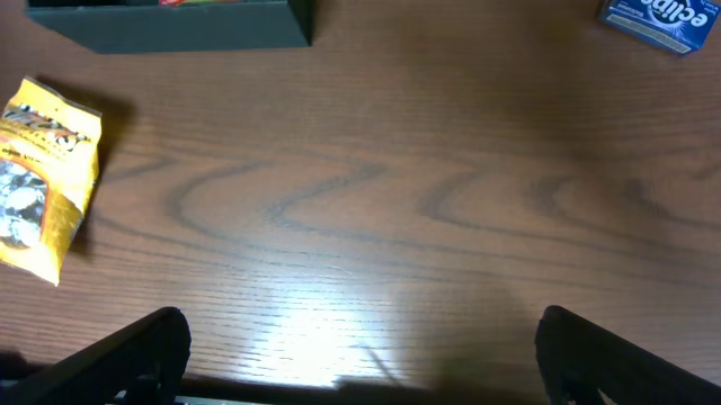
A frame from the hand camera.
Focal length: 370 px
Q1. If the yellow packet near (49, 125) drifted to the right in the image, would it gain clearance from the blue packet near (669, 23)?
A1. no

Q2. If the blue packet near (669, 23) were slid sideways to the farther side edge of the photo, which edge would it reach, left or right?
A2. left

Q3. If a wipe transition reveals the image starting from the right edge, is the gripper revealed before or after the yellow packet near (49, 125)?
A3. before

